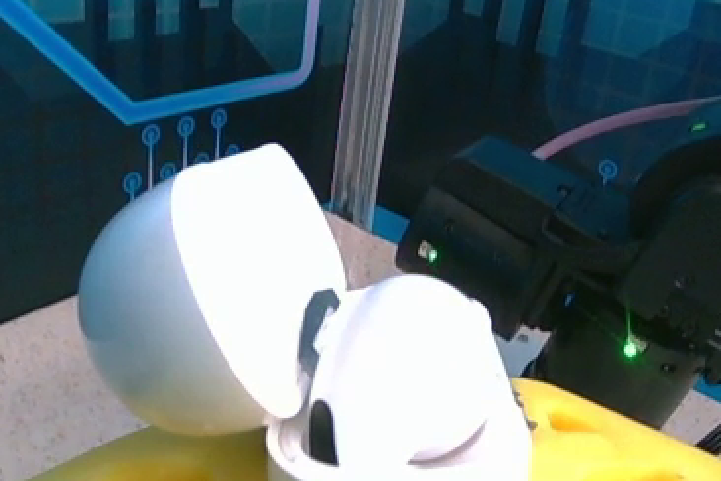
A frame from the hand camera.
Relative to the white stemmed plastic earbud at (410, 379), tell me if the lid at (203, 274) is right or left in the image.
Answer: left
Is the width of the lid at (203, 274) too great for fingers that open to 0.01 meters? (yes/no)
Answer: yes
